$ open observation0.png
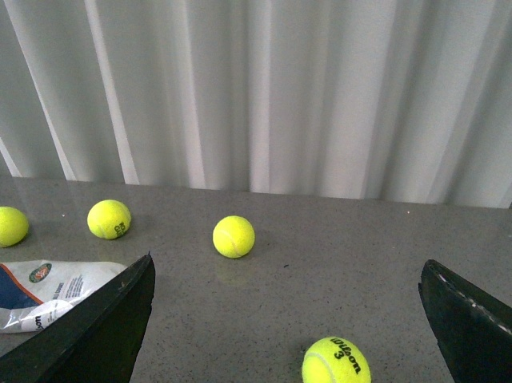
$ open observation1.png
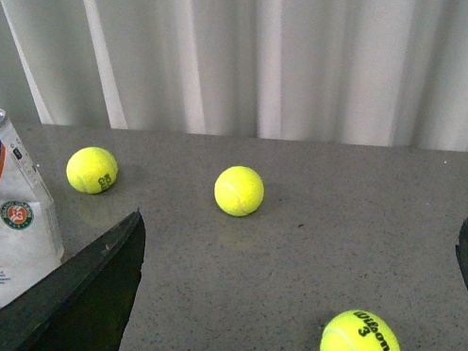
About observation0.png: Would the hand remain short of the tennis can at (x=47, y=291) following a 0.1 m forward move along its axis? yes
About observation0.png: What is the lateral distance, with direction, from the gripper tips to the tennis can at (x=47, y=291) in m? I'd say 0.265 m to the left.
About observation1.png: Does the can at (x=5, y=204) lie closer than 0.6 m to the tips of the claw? yes
